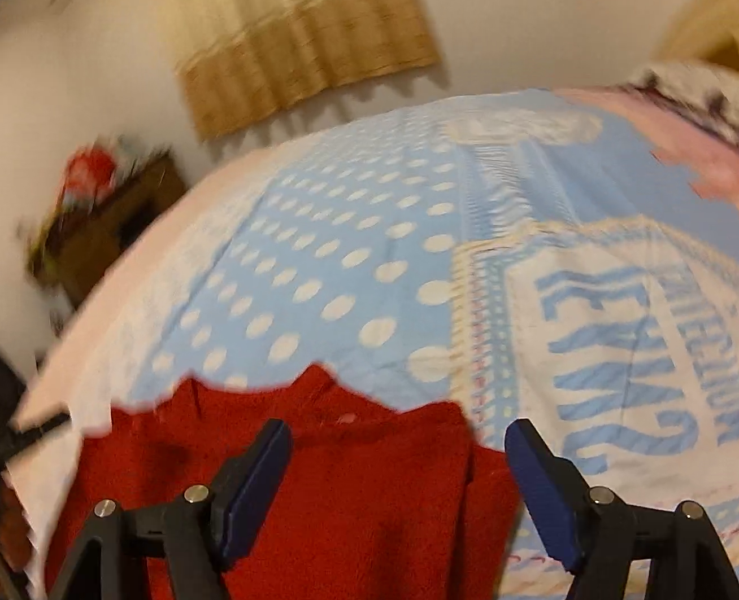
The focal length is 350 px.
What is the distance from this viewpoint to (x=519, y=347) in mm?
220

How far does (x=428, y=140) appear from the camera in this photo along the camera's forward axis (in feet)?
2.043

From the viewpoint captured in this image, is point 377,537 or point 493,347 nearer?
point 377,537

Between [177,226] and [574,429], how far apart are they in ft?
2.964

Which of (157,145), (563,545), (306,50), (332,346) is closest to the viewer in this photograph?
(563,545)

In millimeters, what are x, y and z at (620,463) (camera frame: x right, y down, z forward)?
(137, 87, 138)

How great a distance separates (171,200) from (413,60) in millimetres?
1743

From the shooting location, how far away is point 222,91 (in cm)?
169.4

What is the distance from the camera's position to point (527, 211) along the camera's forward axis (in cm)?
33.6

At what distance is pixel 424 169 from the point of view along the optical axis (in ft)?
1.654

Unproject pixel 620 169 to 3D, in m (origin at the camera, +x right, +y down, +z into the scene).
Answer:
(0.335, -0.190, 0.361)

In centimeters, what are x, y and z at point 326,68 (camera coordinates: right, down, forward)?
(-25.6, -126.8, 158.6)

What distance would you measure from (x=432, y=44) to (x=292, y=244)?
1640 mm

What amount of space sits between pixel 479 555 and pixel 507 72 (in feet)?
6.711

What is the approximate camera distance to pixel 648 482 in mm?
122

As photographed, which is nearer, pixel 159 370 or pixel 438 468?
pixel 438 468

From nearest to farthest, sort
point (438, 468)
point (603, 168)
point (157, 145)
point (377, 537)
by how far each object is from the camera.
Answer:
point (377, 537), point (438, 468), point (603, 168), point (157, 145)

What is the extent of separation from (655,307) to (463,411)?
0.173 meters

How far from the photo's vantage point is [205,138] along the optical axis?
1908 millimetres

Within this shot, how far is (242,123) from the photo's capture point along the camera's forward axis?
1835mm

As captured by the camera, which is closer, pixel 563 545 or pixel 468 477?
pixel 563 545

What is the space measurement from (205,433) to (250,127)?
2.153 metres

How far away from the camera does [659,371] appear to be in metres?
0.165
